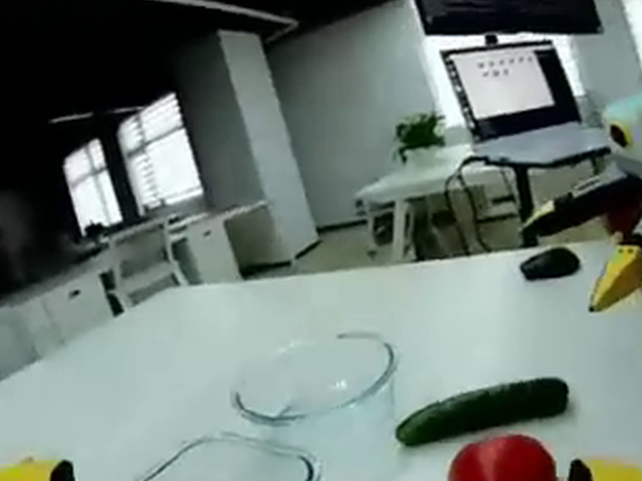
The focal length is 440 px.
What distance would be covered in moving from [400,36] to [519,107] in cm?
398.1

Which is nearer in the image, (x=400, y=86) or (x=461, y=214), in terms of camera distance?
(x=461, y=214)

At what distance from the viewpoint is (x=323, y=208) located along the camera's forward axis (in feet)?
17.60

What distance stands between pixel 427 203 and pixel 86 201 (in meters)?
3.49

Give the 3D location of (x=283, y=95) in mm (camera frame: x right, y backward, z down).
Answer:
(-458, -5197, -1774)

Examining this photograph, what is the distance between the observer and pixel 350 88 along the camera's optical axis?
189.32 inches

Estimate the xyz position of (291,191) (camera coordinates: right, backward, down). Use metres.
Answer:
(-0.312, -4.702, -0.524)

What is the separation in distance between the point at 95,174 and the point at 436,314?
4658 millimetres

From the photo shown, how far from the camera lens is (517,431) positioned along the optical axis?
332 millimetres

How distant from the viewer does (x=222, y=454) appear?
33.8 cm

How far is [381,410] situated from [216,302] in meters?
0.67

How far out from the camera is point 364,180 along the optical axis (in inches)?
197.77

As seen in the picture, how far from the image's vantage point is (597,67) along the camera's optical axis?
3590 millimetres

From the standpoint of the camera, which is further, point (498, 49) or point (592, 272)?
point (498, 49)

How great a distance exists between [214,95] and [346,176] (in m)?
1.78

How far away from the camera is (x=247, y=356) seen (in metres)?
0.66

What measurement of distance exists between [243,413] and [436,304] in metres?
0.38

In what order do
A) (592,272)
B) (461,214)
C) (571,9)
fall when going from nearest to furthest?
1. (592,272)
2. (571,9)
3. (461,214)

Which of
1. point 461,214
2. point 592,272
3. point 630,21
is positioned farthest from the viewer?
point 630,21

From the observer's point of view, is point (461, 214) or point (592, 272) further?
point (461, 214)

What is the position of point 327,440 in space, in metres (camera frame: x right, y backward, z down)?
(0.006, -0.406, 0.197)

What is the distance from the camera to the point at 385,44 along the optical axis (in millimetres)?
4483

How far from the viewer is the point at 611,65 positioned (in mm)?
3512
